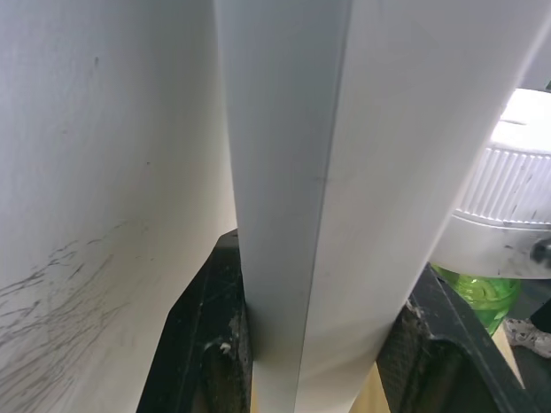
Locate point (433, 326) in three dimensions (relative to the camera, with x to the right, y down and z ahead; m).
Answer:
(0.026, 0.020, 0.058)

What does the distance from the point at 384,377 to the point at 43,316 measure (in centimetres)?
7.6

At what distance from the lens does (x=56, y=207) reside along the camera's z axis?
0.238 feet

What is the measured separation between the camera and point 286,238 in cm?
5.3

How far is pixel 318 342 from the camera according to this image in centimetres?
6.5

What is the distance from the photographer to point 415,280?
59 millimetres

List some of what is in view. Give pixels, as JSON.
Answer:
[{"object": "old green bottle", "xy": [478, 289]}]

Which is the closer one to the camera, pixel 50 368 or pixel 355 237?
pixel 355 237

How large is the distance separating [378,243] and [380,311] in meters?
0.016

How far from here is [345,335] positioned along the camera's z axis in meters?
0.064

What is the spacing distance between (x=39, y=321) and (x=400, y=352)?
7.7cm

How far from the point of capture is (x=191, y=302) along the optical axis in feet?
0.206

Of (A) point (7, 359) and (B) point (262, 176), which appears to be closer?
(B) point (262, 176)

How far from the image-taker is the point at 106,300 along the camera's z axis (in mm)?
96

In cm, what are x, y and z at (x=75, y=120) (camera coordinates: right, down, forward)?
(-4.0, -1.7, 6.9)

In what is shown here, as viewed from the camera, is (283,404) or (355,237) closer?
(355,237)

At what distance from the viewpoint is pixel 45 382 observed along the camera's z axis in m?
0.085
